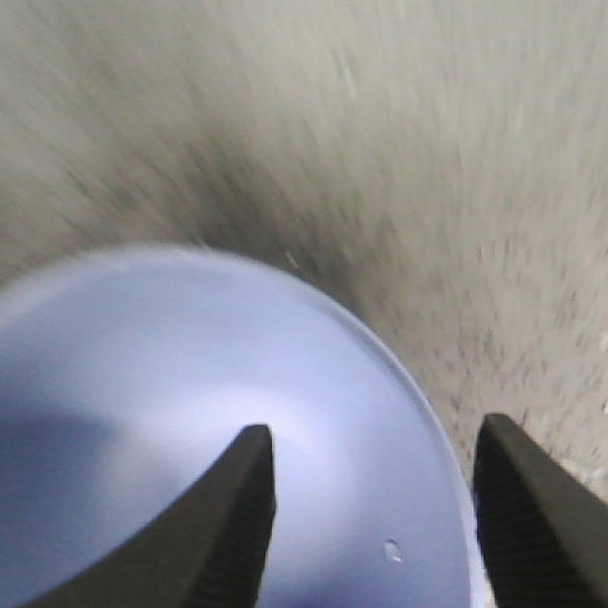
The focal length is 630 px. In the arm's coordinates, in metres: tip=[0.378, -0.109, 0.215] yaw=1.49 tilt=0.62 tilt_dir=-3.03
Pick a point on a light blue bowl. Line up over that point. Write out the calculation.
Light blue bowl: pixel (118, 366)
Spot straight below the gripper: (409, 459)
Gap right in the picture ≈ -0.090 m
Gap up in the picture ≈ 0.031 m
Picture right, in the arm's axes = (cos(yaw), sin(yaw)) = (cos(1.49), sin(1.49)) = (0.081, 0.997)
Picture up, in the arm's axes = (-sin(yaw), cos(yaw)) = (-0.997, 0.081)
Move = gap right · picture right + gap up · picture up = -0.090 · (0.081, 0.997) + 0.031 · (-0.997, 0.081) = (-0.038, -0.087) m
New position = tip + move = (0.378, -0.109) + (-0.038, -0.087) = (0.340, -0.196) m
Distance to move = √((-0.038)² + (-0.087)²) = 0.095 m
Lined up before moving (within 0.02 m)? 0.095 ≥ 0.02, so no
